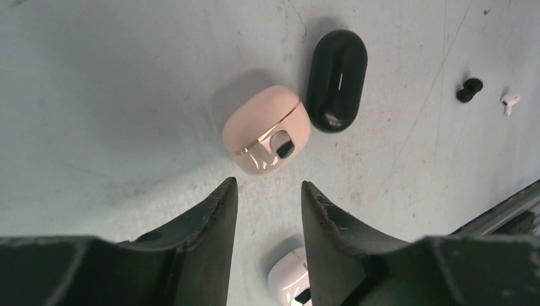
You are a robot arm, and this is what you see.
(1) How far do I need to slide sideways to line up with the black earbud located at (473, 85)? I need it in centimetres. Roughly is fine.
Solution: Looks like 20 centimetres to the right.
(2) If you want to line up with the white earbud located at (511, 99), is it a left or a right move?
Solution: I'd say right.
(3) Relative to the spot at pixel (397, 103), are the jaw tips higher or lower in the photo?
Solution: In the photo, the jaw tips appear lower than the spot at pixel (397, 103).
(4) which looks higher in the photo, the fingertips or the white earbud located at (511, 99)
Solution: In the photo, the white earbud located at (511, 99) appears higher than the fingertips.
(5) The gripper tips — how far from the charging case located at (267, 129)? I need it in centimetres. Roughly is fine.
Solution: The fingertips are 3 centimetres from the charging case located at (267, 129).
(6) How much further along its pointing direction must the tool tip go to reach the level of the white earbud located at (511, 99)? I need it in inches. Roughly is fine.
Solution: About 7 inches.
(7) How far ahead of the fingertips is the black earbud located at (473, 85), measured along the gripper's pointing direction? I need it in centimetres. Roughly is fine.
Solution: Approximately 14 centimetres.
